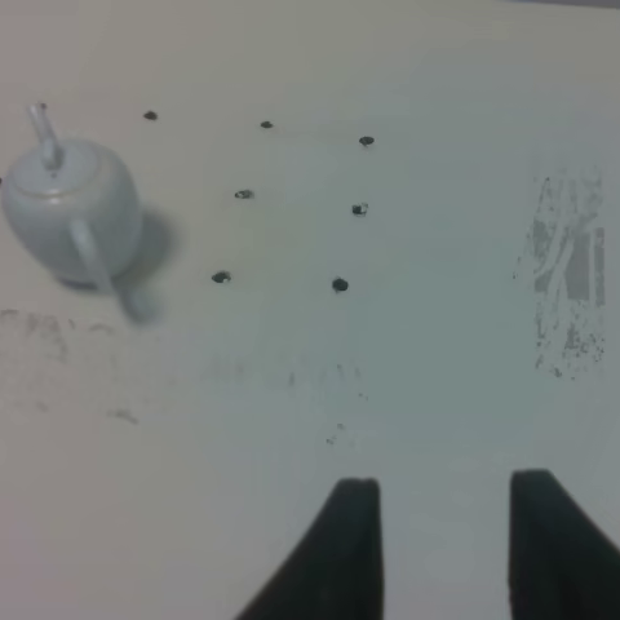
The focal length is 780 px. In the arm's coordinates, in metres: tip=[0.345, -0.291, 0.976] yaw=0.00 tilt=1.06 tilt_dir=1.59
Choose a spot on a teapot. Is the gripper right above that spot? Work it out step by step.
Teapot: pixel (67, 208)
Going straight down, the gripper lands: below the image
Gap right in the image ≈ -0.188 m
Gap up in the image ≈ 0.251 m
Image right, in the arm's axes = (cos(yaw), sin(yaw)) = (cos(0.00), sin(0.00)) = (1.000, 0.000)
Image up, in the arm's axes = (-sin(yaw), cos(yaw)) = (0.000, 1.000)
Move = gap right * image right + gap up * image up = -0.188 * (1.000, 0.000) + 0.251 * (0.000, 1.000) = (-0.188, 0.251) m
Goal = tip + move = (0.345, -0.291) + (-0.188, 0.251) = (0.157, -0.040) m
Distance to move = sqrt((-0.188)^2 + 0.251^2) = 0.314 m
Lined up (within 0.02 m)? 0.314 >= 0.02, so no
